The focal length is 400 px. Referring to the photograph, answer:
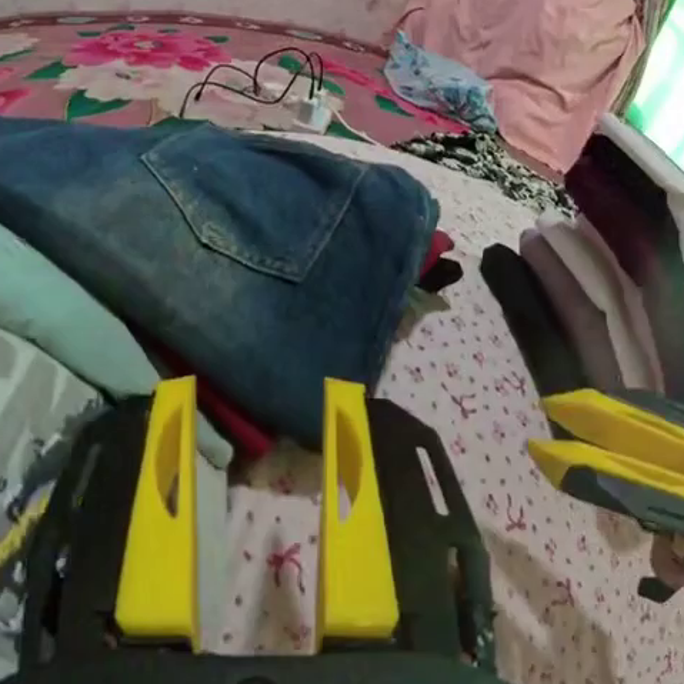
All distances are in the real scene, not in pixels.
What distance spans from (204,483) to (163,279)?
0.105 m

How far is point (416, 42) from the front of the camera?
1.594 metres

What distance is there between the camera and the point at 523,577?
0.274 m

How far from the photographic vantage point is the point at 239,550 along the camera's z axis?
0.213 metres

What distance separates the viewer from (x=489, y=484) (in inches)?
12.36

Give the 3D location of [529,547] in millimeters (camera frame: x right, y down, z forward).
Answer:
(162, 162, 292)

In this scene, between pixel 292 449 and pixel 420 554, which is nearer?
pixel 420 554

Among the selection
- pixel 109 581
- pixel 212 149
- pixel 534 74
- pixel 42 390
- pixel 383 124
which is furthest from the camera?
pixel 534 74

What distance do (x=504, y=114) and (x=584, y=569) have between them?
154.7 centimetres

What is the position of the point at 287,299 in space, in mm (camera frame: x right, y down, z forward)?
(-32, -26, 238)

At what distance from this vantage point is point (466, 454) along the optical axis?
32.3 cm

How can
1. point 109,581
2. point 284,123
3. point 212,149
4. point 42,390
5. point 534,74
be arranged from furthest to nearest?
point 534,74 → point 284,123 → point 212,149 → point 42,390 → point 109,581

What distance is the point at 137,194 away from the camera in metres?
0.196

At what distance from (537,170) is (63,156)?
1456 mm

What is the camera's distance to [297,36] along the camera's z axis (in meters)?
1.500

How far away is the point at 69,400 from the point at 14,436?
30 millimetres

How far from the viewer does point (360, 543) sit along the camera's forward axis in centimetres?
7.2

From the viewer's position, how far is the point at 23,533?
0.101 meters

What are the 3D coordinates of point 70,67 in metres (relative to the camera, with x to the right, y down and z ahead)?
(-0.674, -0.770, 0.781)

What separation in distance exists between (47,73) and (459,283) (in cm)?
110.5

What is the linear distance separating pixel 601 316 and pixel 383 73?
4.825 feet

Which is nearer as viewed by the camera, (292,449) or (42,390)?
(42,390)

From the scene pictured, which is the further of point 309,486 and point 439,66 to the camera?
point 439,66
